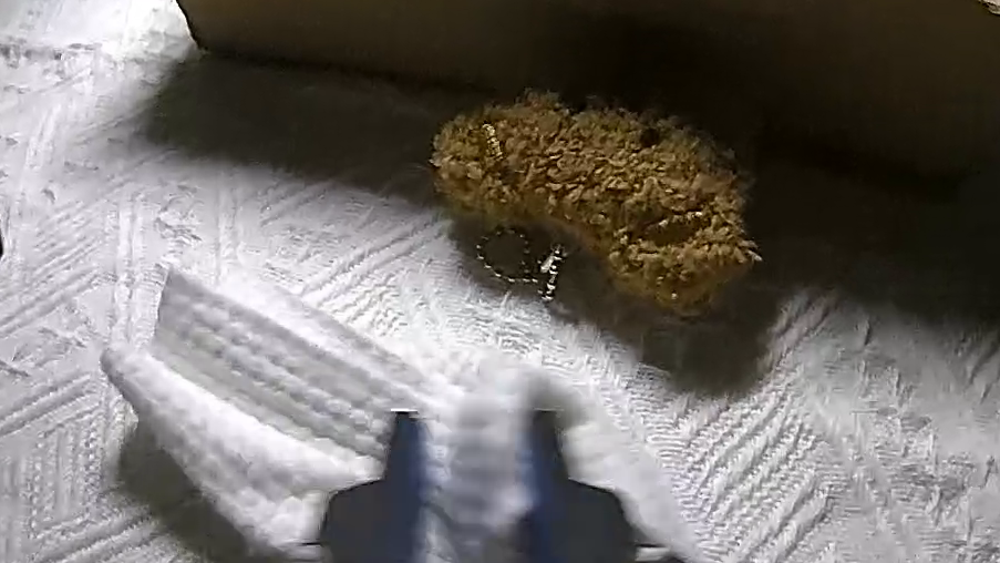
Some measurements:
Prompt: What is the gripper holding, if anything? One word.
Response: Cloth

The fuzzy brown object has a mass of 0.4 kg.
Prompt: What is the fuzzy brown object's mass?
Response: 0.4 kg

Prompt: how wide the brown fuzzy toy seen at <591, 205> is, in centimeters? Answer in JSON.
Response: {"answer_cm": 3.3}

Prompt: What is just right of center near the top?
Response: A fuzzy golden-brown object

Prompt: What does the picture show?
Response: A gripper with a piece of white fabric at its jaws is over a white textured cover, near a fuzzy brown object and a small beaded loop.

